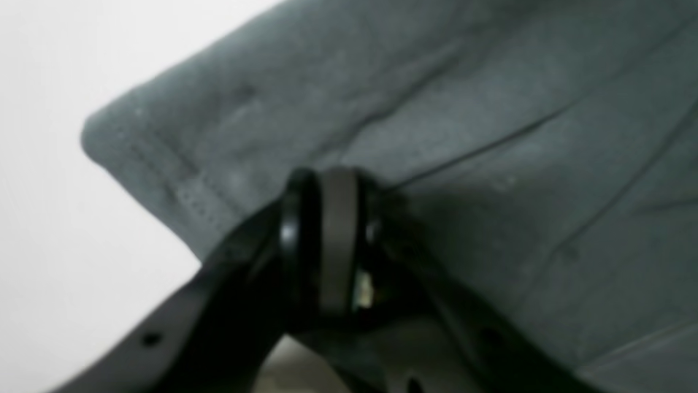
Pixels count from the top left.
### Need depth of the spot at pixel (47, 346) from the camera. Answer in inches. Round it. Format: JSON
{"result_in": 5}

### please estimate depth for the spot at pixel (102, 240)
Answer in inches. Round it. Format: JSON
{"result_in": 4}

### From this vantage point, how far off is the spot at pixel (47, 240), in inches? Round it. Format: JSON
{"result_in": 4}

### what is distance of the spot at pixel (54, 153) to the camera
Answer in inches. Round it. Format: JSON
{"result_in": 4}

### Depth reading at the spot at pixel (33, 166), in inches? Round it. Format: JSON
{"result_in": 4}

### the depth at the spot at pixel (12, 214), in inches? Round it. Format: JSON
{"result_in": 4}

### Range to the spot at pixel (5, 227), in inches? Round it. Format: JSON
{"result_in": 4}

